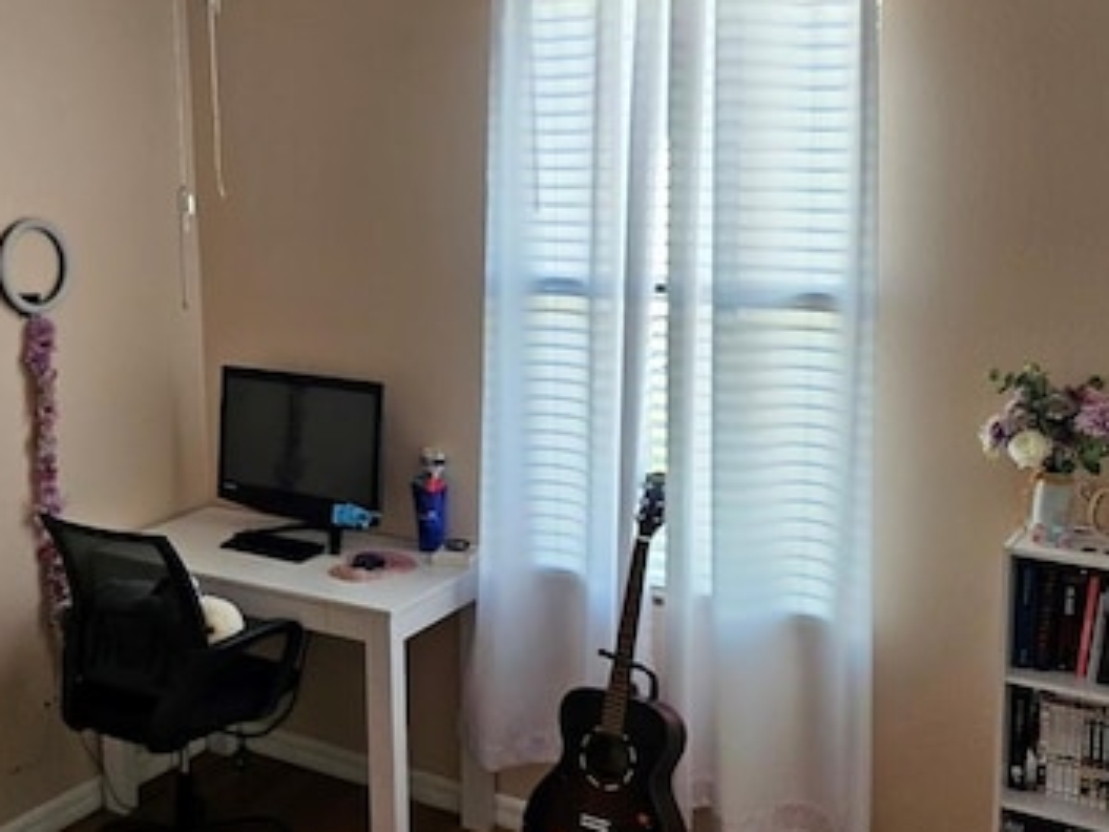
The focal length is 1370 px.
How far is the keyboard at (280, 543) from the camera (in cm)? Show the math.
Edge pixels: (223, 541), (326, 551)
Actual span: about 26.6 cm
Span in the image = sqrt((326 - 223)^2 + (551 - 541)^2) = 103 px
Depth = focal length * actual span / span in the image = 1370 * 26.6 / 103 = 353.8 cm
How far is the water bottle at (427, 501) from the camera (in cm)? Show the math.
Edge pixels: (430, 448), (430, 553)
Actual span: about 26.6 cm
Span in the image = 553 - 448 = 105 px
Depth = focal length * actual span / span in the image = 1370 * 26.6 / 105 = 347.1 cm
